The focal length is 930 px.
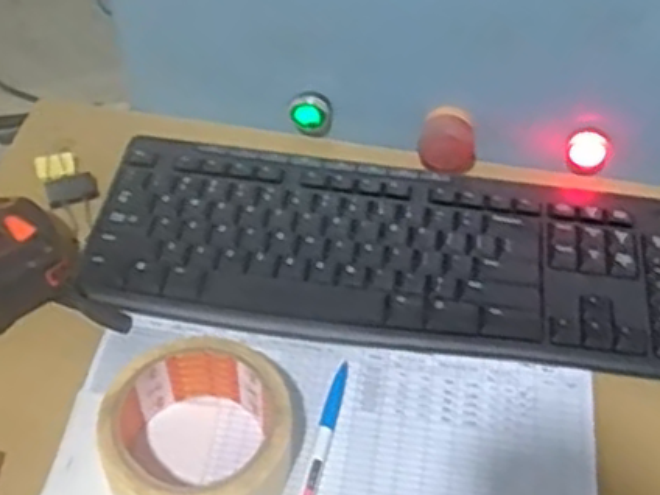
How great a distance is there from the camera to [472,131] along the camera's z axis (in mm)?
652

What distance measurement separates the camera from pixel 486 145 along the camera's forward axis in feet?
2.236

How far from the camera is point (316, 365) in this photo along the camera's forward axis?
568mm

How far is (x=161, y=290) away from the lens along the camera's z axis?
584 millimetres

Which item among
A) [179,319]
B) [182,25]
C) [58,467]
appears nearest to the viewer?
[58,467]

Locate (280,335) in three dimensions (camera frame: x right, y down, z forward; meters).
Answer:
(-0.030, 0.053, 0.579)

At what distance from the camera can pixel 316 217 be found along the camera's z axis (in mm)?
620

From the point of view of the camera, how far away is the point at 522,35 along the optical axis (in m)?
0.616

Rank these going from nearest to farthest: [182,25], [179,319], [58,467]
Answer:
[58,467]
[179,319]
[182,25]

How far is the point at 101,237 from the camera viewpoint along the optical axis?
61.3 cm

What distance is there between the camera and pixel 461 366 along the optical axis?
0.572 m

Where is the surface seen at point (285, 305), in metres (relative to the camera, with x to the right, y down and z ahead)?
(-0.027, 0.036, 0.584)

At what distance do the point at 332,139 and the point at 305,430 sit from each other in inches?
9.25

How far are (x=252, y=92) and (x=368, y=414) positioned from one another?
0.830ft

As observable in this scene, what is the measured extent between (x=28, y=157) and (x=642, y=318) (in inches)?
17.01

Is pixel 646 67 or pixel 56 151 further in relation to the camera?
pixel 56 151

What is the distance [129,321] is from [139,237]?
0.056 m

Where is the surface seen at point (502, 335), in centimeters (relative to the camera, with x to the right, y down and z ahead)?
(10.5, 5.3, 57.1)

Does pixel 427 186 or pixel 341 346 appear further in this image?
pixel 427 186

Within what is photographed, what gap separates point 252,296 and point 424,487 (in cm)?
15.4

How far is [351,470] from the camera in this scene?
20.89 inches

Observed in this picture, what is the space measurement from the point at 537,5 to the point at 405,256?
0.185 metres

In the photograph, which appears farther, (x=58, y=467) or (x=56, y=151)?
(x=56, y=151)
